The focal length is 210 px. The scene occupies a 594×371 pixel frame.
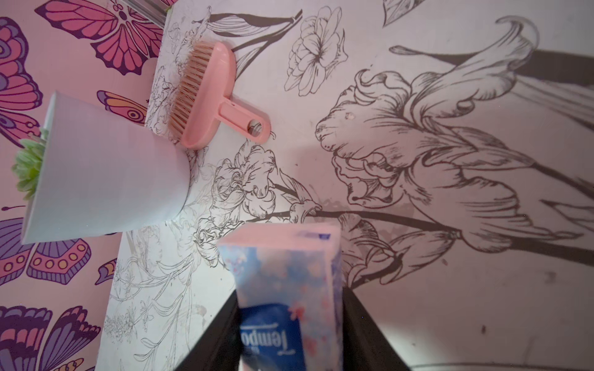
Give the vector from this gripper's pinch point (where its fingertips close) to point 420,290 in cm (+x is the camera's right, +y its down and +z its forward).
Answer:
(6.2, -0.2, 0.6)

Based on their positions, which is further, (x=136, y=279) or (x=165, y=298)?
(x=136, y=279)

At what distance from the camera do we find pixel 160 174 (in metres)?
0.208

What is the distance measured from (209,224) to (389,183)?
17.7cm

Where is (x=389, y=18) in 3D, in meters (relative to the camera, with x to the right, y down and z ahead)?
(0.062, -0.096, 0.131)

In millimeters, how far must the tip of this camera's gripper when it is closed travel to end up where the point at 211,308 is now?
139

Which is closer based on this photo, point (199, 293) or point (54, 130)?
point (54, 130)

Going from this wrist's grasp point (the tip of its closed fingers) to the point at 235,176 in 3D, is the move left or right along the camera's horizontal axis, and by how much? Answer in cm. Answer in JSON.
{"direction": "left", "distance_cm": 5.5}

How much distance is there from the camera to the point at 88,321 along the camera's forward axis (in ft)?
1.344

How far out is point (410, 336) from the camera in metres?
0.100

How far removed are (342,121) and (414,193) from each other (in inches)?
2.41

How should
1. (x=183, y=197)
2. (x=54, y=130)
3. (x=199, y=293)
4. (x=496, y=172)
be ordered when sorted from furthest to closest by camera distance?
(x=183, y=197) → (x=199, y=293) → (x=54, y=130) → (x=496, y=172)

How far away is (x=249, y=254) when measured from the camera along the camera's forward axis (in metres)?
0.070

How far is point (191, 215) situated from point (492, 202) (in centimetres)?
25.4

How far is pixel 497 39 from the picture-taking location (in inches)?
3.84

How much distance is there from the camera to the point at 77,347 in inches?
15.81

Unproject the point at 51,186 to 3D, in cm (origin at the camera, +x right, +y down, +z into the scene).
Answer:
(-16.2, 0.3, 14.0)

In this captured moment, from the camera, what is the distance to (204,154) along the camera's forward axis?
24.2cm

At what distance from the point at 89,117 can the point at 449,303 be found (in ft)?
0.829

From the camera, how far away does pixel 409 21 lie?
0.404 ft

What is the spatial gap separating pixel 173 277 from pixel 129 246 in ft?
0.530

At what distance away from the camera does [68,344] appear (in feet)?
1.283

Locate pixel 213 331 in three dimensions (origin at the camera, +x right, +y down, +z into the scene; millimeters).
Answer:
(-26, 46, 69)

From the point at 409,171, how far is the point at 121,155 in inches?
8.46

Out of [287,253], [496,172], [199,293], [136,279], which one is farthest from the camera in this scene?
[136,279]

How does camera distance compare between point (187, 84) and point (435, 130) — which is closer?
point (435, 130)

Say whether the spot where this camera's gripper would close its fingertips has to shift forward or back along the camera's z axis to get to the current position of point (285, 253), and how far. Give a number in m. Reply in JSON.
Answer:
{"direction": "back", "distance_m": 0.029}
